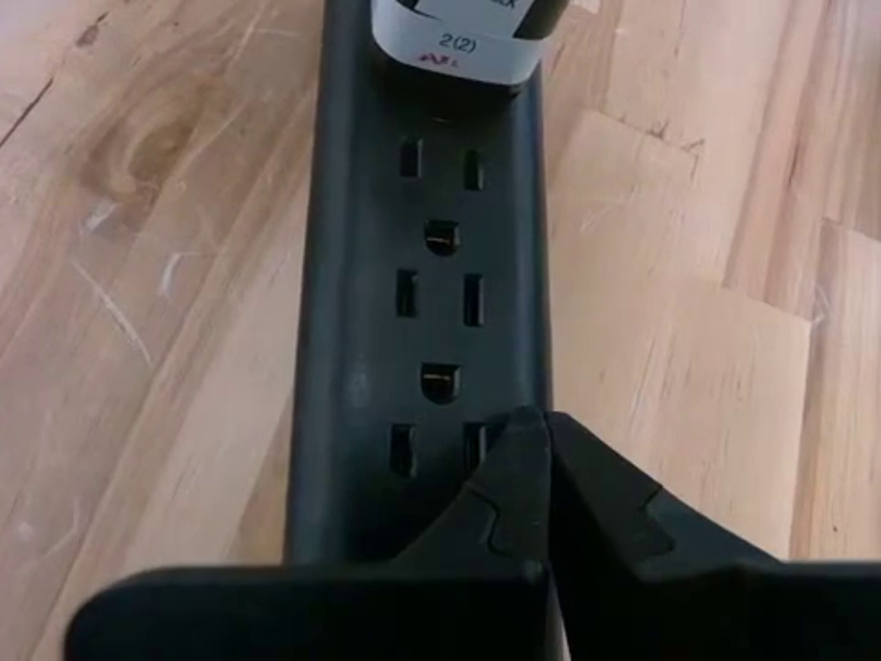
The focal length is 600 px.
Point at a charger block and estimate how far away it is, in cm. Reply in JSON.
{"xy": [448, 28], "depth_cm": 11.4}
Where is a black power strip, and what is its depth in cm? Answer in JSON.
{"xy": [430, 276], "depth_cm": 11.7}
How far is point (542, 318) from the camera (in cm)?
12.5
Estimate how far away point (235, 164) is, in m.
0.142
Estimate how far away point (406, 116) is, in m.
0.125
